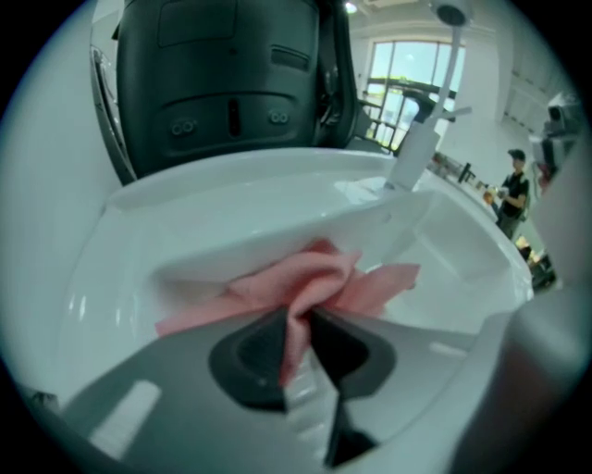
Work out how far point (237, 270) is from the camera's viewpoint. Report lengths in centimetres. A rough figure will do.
12 cm
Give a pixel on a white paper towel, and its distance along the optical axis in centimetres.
I don't see a white paper towel.
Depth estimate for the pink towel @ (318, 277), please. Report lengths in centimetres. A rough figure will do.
11 cm
